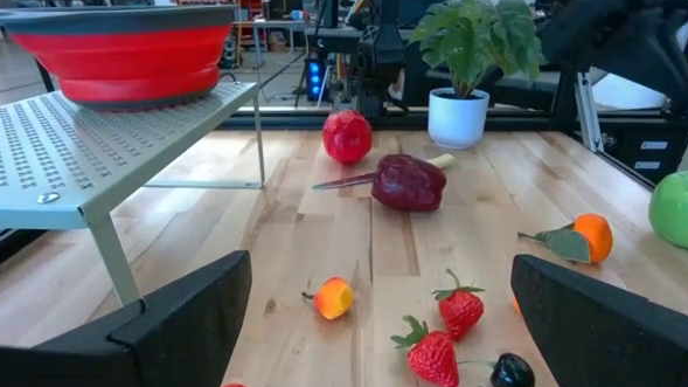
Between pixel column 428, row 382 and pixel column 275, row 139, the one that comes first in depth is pixel column 428, row 382.
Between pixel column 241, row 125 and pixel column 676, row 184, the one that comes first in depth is pixel column 676, row 184.
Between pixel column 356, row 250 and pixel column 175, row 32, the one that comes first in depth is pixel column 175, row 32.
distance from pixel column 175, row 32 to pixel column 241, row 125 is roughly 16.2in
